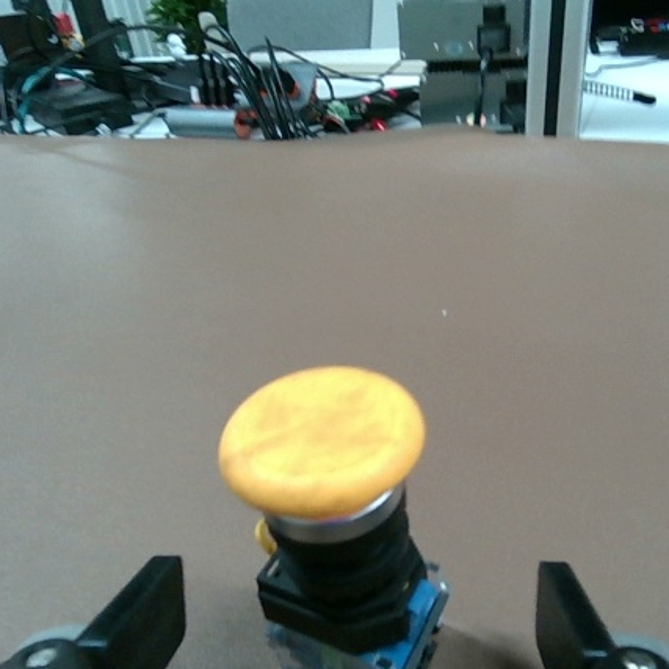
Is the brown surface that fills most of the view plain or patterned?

The brown surface is plain, without any printed pattern.

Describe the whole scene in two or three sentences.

A yellow mushroom-style push button with a black body and a blue part at its base stands on a plain brown surface, between two dark gripper fingers at the bottom of the view. Behind the surface is a cluttered area with tangled black cables, electronic parts and a bit of green foliage.

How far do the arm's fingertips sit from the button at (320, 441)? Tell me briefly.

Measured from the fingertips, the button at (320, 441) is 3.1 inches away.

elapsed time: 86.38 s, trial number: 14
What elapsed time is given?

The elapsed time given is 86.38 s.

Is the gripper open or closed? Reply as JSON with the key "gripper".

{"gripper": "open"}

